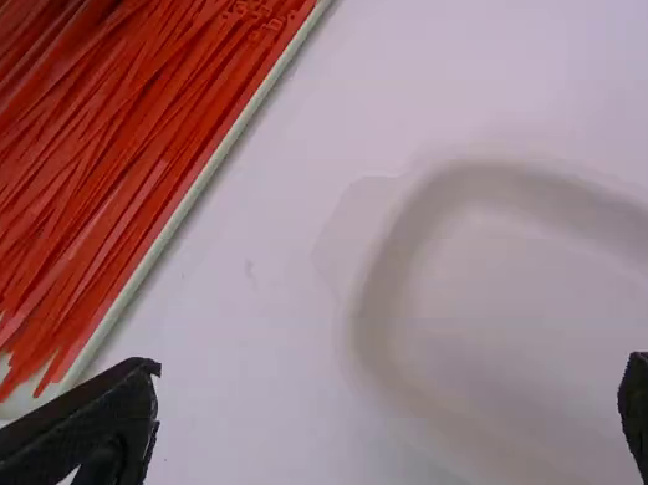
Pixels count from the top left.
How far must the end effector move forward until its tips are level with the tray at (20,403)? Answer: Around 0.12 metres.
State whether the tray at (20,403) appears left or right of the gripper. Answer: Left.
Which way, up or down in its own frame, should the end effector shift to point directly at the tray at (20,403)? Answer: Down.
